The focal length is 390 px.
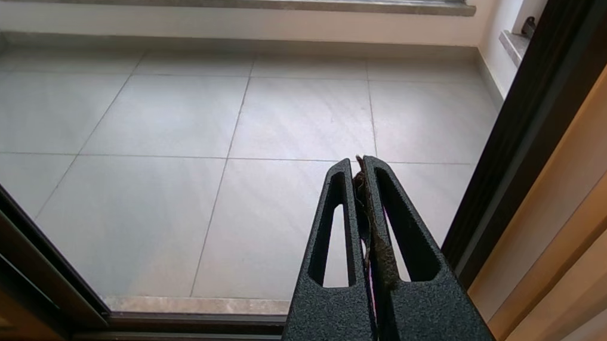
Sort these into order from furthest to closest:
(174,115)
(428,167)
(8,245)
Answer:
1. (174,115)
2. (428,167)
3. (8,245)

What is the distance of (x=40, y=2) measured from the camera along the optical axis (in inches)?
77.19

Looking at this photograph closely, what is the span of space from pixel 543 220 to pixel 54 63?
7.443 ft

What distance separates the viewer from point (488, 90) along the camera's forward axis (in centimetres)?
181.7

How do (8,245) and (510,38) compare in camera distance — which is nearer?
(8,245)

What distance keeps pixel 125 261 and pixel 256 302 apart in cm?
44.8

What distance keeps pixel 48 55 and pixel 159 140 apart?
0.983 m

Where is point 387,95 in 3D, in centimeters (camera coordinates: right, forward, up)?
(39.5, 180.9, 35.6)

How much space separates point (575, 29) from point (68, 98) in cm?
197.0

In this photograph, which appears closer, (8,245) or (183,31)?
(8,245)

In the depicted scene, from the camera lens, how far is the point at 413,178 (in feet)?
4.694

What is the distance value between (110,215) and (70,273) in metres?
0.443

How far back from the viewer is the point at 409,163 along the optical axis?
1488 millimetres

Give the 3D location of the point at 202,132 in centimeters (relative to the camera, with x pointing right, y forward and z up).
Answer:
(-42.0, 163.4, 15.6)

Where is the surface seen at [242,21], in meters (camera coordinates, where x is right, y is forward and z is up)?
(-0.308, 1.967, 0.746)

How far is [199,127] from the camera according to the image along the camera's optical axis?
1.659 m

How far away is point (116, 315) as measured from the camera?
1.059m

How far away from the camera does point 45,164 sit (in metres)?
1.522

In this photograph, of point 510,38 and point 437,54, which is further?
point 437,54

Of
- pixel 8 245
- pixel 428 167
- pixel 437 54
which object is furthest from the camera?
pixel 437 54

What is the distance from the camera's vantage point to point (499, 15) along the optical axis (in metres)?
1.770

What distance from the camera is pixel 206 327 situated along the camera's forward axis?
1.023 metres

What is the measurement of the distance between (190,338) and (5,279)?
1.408 feet
